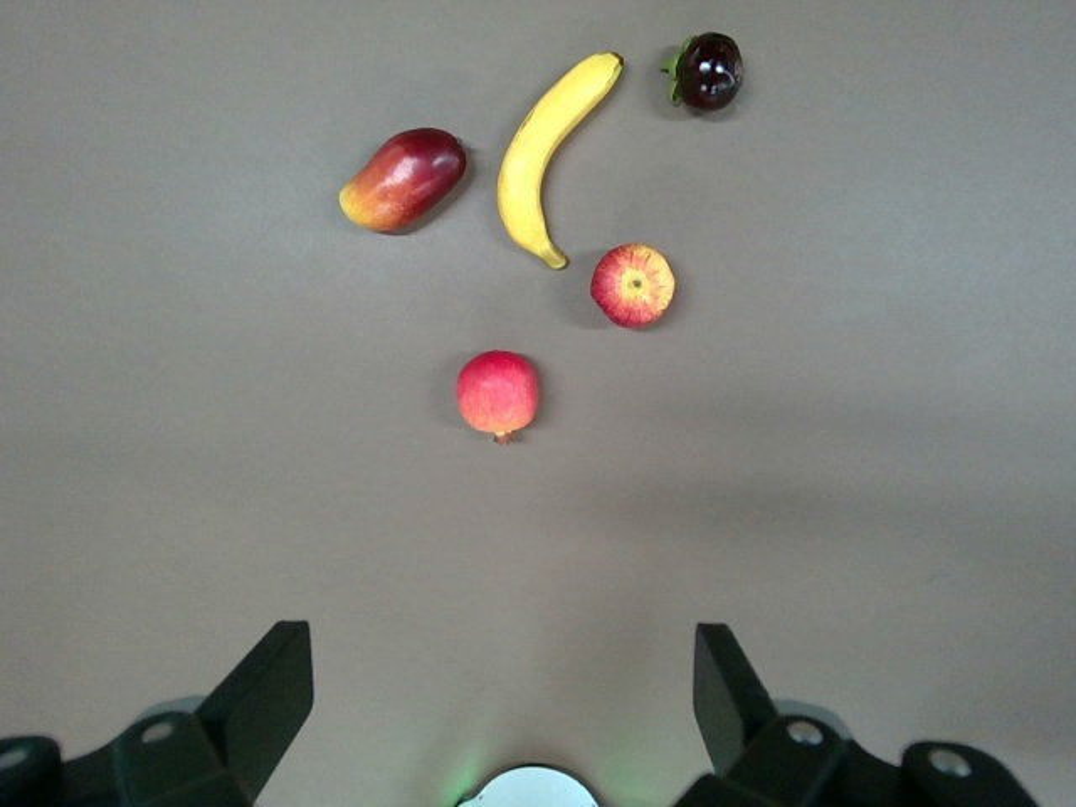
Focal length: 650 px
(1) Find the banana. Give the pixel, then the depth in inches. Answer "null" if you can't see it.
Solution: (542, 155), 23 inches
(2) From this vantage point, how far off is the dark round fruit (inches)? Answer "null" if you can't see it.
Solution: Its depth is about 21 inches.
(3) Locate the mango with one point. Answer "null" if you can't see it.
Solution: (404, 180)
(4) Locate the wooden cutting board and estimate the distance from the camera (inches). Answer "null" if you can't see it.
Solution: null
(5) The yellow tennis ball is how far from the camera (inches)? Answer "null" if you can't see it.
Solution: null
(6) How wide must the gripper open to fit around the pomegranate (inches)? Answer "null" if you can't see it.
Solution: Around 3 inches across.
